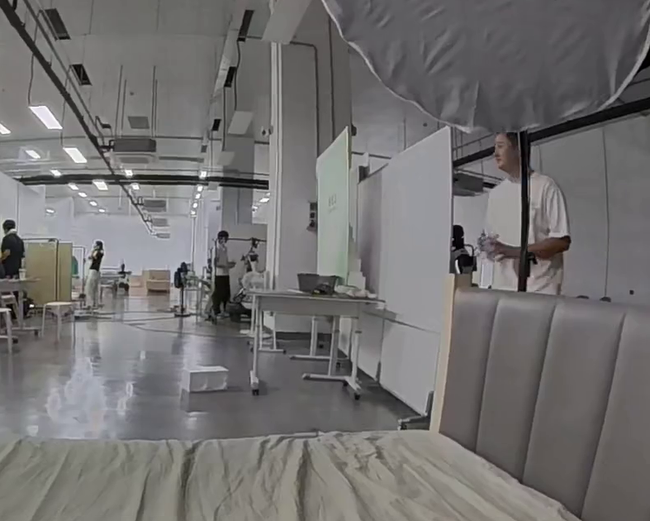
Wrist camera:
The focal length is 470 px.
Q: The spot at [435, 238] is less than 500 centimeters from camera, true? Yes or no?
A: yes
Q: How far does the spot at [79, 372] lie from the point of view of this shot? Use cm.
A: That's 339.2 centimeters.
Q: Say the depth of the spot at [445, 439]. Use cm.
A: Roughly 103.9 centimeters from the viewpoint.
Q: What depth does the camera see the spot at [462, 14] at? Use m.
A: 1.069 meters from the camera.
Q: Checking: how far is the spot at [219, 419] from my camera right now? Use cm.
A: Estimated at 255.9 centimeters.
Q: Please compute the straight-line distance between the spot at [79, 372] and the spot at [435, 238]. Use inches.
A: approx 114.8 inches
